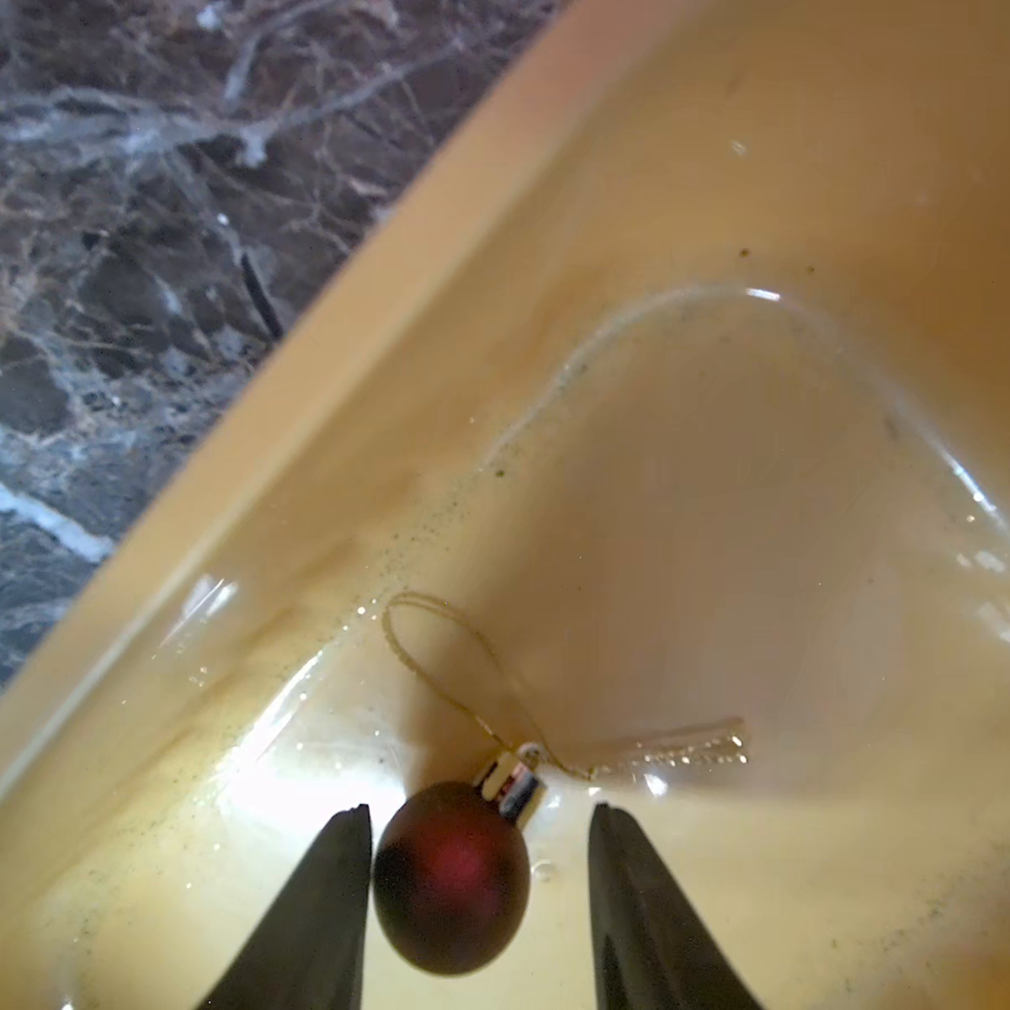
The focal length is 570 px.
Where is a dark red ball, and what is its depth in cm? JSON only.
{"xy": [452, 853], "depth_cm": 9.4}
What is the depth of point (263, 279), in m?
0.10
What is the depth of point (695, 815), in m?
0.11
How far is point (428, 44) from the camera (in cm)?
9.5
